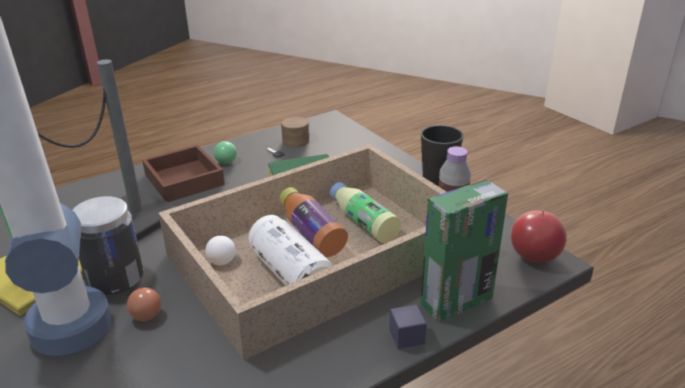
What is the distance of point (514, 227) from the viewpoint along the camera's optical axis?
90.0cm

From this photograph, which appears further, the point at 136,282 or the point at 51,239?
the point at 136,282

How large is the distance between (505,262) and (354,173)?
30.4 centimetres

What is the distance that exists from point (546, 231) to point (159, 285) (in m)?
0.549

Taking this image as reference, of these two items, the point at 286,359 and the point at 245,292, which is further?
the point at 245,292

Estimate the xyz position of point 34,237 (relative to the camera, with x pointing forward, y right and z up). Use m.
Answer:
(0.686, -0.340, -0.048)

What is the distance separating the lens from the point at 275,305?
0.745 m

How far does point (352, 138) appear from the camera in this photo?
1.269 meters

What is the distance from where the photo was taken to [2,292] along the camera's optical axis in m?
0.845

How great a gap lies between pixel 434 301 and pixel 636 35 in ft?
7.414

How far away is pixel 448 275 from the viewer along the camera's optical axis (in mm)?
772

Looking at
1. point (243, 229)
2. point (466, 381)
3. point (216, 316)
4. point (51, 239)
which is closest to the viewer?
point (51, 239)

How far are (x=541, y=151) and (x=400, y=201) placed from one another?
185.4cm

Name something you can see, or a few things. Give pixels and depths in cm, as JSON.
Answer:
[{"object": "box", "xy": [462, 248], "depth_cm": 76.1}, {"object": "ball", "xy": [144, 304], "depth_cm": 79.1}, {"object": "jar", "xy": [285, 250], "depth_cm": 83.9}, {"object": "bottle", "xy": [314, 222], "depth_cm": 86.7}]

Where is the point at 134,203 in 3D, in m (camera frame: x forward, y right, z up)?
(1.001, -0.336, -0.015)

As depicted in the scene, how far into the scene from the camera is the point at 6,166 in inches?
25.38

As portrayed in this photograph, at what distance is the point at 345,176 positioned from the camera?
1065 mm

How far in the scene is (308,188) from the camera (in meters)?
1.030
